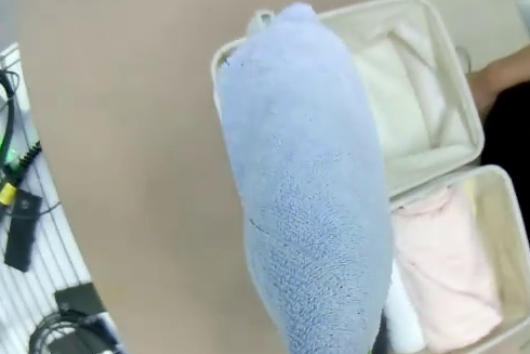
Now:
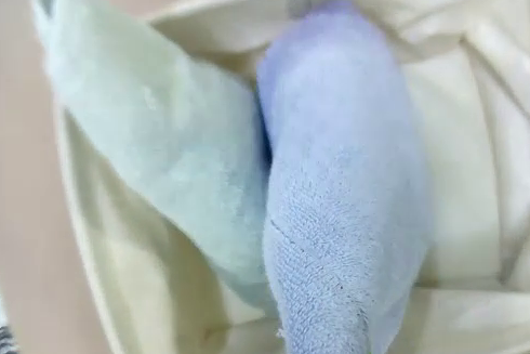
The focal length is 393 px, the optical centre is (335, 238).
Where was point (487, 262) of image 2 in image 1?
[423, 149]
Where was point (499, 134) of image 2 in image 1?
[416, 80]
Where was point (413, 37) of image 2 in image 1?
[368, 35]
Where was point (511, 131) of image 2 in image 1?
[422, 77]
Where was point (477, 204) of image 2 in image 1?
[411, 118]
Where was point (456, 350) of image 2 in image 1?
[424, 172]
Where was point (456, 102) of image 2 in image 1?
[390, 66]
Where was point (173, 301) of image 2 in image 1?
hidden
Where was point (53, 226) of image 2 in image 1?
[140, 181]
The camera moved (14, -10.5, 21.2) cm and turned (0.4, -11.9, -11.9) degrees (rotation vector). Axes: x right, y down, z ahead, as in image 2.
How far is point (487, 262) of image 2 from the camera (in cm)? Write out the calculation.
In image 1: (423, 149)
Lens distortion: too large to triangulate
Depth by eye ≈ 30.4 cm
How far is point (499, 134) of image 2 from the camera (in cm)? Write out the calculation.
In image 1: (416, 80)
Lens distortion: too large to triangulate
Depth by eye ≈ 28.0 cm
